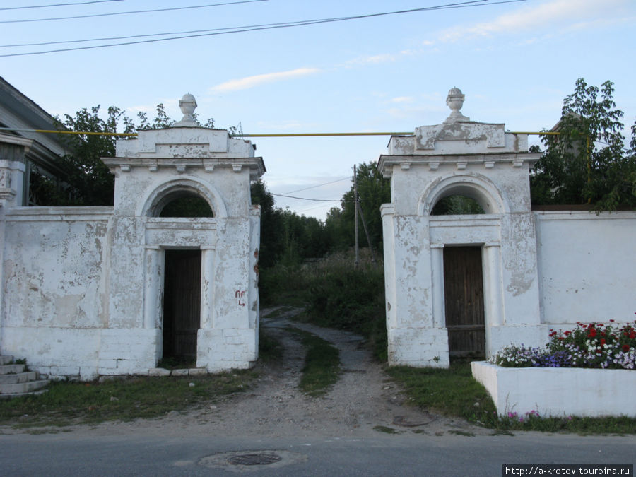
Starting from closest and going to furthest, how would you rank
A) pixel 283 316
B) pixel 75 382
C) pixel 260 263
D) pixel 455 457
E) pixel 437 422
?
pixel 455 457, pixel 437 422, pixel 75 382, pixel 283 316, pixel 260 263

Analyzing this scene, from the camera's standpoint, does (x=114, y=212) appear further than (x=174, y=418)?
Yes

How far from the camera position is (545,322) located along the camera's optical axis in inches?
435

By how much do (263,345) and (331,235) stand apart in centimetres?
3407

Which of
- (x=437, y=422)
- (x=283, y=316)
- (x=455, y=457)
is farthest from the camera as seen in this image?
(x=283, y=316)

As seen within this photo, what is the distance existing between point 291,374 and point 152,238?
4.32 m

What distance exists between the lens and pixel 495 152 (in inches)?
449

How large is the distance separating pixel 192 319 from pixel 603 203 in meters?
9.68

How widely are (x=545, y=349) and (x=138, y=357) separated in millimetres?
8065

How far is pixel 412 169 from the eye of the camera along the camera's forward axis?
11430 millimetres

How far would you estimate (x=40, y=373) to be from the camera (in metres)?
11.0

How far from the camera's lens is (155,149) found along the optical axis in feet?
37.7

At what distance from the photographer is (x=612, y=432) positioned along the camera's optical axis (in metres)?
7.25

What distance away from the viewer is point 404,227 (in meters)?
11.3

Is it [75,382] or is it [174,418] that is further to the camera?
[75,382]

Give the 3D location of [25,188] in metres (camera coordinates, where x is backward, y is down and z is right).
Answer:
(-12.02, -1.17, -6.79)

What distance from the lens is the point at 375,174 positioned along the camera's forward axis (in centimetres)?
4225

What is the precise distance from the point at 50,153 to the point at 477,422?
11.7 m

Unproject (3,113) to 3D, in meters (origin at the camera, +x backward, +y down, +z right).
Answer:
(-14.77, -3.57, -8.98)

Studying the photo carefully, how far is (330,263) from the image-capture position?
31.9 m

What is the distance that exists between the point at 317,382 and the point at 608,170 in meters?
7.89

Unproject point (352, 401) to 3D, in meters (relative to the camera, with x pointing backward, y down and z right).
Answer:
(-9.25, 2.91, 0.61)

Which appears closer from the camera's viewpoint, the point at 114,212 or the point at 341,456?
the point at 341,456
